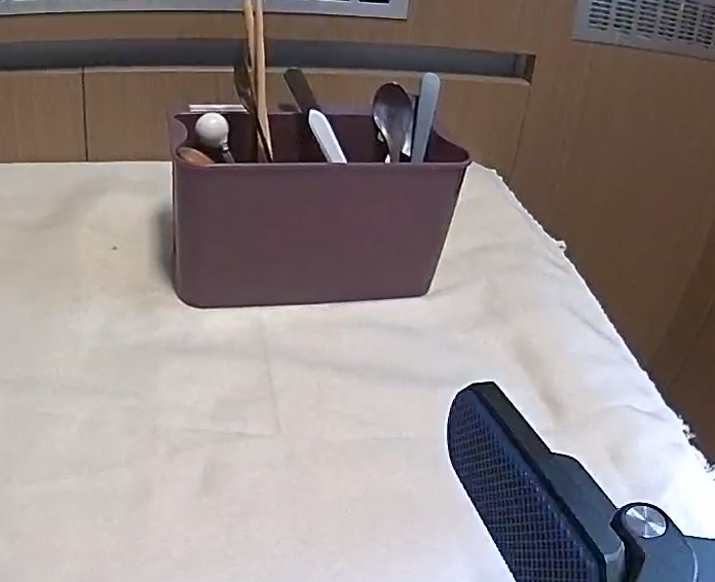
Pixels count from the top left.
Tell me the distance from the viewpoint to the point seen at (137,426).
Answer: 30.9 centimeters
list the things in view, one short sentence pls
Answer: In view are a container, a spoon and other utensils with various handles, a cream cloth, wood-look panels, vent grilles and part of a gripper.
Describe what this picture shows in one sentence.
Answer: A maroon bin holding several utensils stands on a cream cloth-covered surface in front of wood-look panels, with part of a dark gripper at the lower right.
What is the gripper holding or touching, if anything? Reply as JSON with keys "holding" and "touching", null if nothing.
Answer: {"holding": null, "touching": null}
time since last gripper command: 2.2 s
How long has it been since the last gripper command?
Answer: It has been 2.2 s since the last gripper command.
